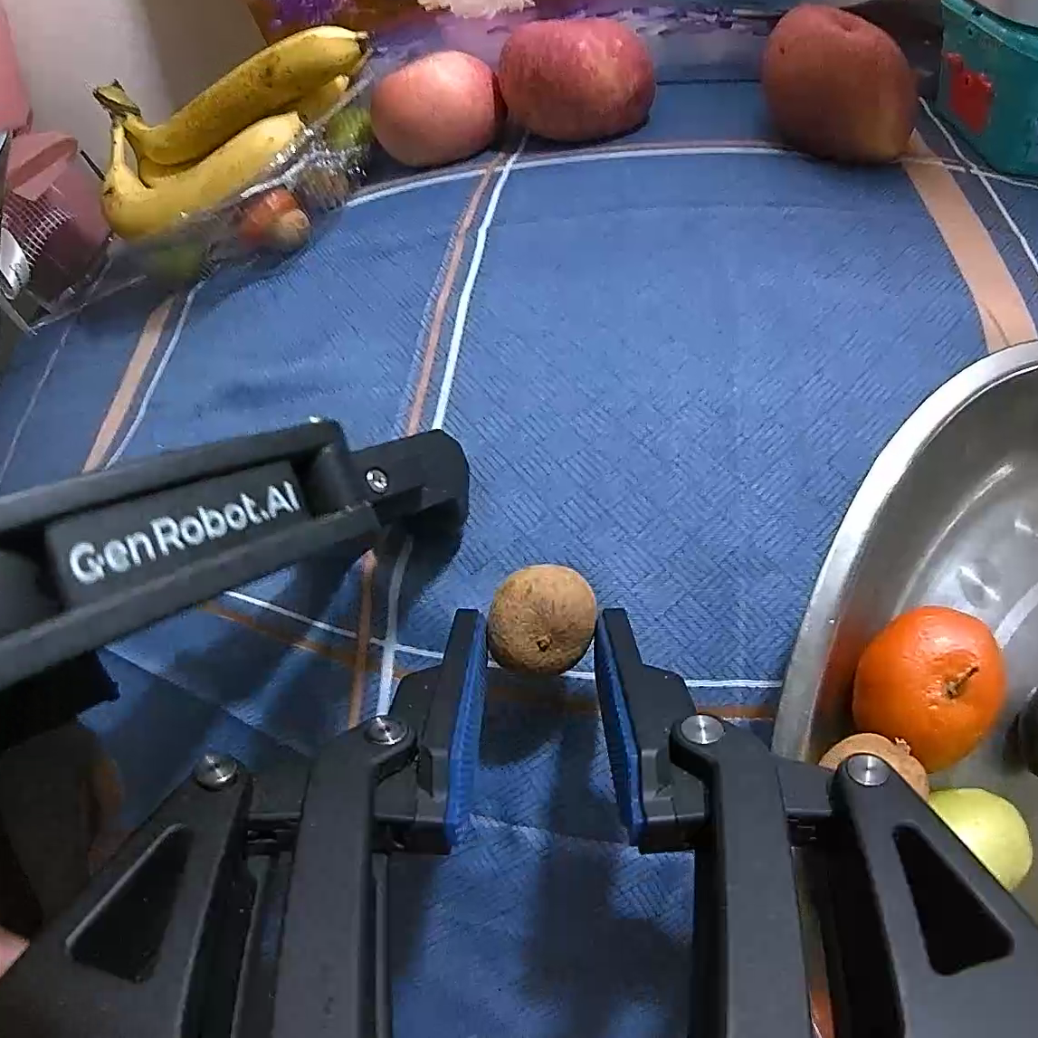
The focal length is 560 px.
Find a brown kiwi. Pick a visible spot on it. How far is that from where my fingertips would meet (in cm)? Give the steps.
Where the fingertips would meet: pixel (539, 637), depth: about 12.9 cm
Brown kiwi: pixel (544, 606), depth: about 12.0 cm
Forward = object depth - fingertip depth = 12.0 - 12.9 = -0.9 cm
Right of the fingertips: about 0.1 cm
Down from the fingertips: about -1.0 cm
Total distance = sqrt(forward^2 + right^2 + down^2) = sqrt((-0.9)^2 + 0.1^2 + (-1.0)^2) = 1.3 cm
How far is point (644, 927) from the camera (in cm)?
10.7
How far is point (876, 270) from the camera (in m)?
0.163
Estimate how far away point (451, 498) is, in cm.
15.7
